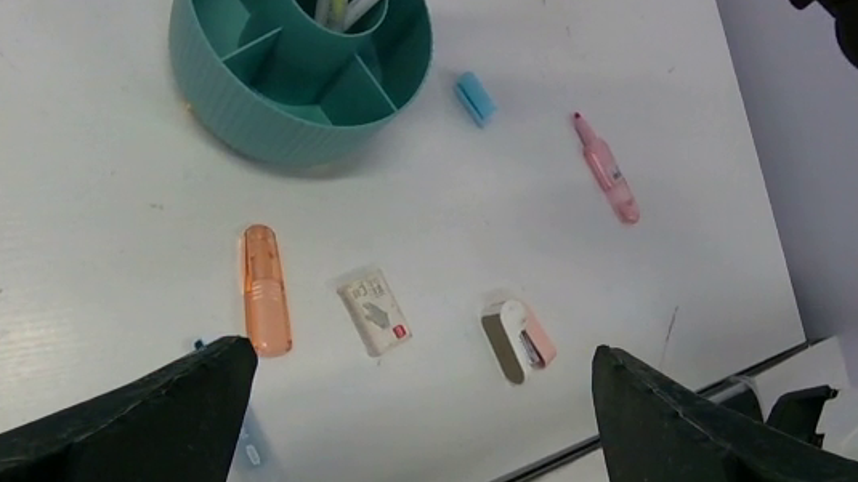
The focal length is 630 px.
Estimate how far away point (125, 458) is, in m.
0.093
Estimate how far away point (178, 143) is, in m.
0.398
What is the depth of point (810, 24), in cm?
70.7
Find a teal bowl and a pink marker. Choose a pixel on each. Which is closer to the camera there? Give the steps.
Teal bowl: pixel (295, 95), depth ~ 40.1 cm
Pink marker: pixel (598, 156), depth ~ 58.4 cm
Comparison: 40.1 < 58.4
Closer: teal bowl
